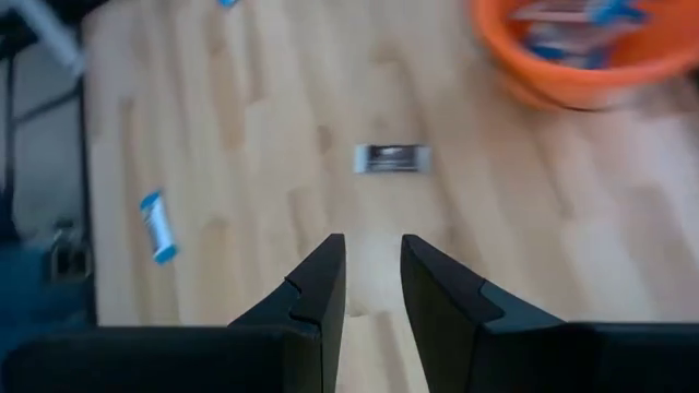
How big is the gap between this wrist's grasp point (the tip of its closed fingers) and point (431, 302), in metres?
0.03

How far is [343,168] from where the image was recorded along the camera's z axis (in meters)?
0.41

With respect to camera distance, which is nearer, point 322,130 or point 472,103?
point 472,103

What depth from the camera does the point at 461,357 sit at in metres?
0.06

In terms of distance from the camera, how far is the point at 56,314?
1.559ft

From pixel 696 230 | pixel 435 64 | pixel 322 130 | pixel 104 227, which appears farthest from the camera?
pixel 104 227

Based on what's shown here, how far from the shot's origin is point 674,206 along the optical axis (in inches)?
12.02

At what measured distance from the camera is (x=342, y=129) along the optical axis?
0.42 meters

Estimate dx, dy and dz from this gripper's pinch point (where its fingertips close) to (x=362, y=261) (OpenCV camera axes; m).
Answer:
(0.005, 0.055, 0.278)

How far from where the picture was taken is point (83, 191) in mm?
543

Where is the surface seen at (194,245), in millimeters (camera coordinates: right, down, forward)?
(-198, 67, 460)

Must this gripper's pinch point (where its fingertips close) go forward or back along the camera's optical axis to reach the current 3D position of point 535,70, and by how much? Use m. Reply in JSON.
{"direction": "forward", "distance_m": 0.124}

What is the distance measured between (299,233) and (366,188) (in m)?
0.09

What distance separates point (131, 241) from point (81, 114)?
25.0 cm

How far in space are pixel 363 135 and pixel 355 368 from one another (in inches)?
9.94

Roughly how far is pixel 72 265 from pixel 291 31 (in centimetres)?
43.3

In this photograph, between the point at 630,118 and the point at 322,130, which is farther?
the point at 322,130

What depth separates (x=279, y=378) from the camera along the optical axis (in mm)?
38

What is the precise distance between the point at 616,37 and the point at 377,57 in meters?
0.23

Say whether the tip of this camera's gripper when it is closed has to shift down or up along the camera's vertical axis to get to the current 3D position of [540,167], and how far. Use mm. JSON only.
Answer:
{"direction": "up", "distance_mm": 44}

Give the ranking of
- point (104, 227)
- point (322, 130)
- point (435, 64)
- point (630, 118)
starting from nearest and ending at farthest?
point (630, 118) < point (435, 64) < point (322, 130) < point (104, 227)

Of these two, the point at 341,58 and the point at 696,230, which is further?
the point at 341,58

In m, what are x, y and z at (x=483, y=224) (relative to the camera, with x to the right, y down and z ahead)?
(0.135, 0.030, 0.353)

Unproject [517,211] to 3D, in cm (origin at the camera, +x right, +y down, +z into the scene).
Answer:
(16.5, 1.7, 34.5)

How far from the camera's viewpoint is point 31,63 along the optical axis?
0.64 meters

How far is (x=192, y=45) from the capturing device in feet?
1.70

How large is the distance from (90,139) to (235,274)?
0.35 metres
